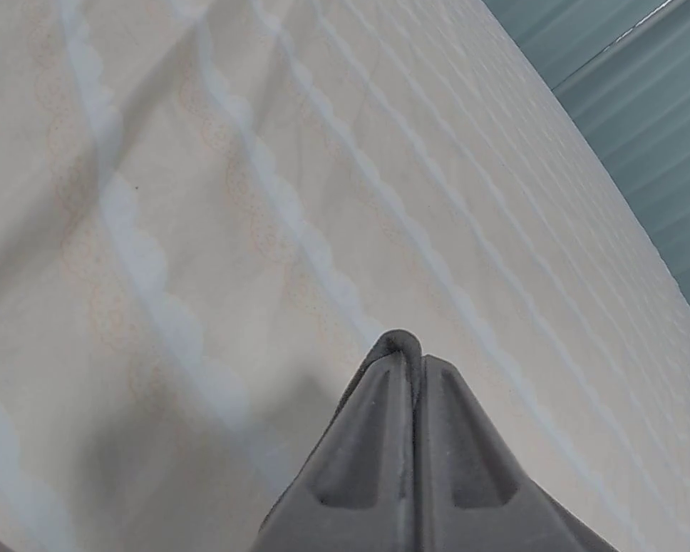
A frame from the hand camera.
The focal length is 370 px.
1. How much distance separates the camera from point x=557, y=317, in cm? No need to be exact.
Roughly 32cm.
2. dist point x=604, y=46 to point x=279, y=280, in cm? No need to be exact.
Around 146cm, point to point.
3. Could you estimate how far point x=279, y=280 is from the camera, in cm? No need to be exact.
18cm from the camera.
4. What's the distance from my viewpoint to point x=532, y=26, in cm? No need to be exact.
107cm from the camera.
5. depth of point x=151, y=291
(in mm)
Estimated at 143mm.
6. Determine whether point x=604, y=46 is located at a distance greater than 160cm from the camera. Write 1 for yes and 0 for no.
0
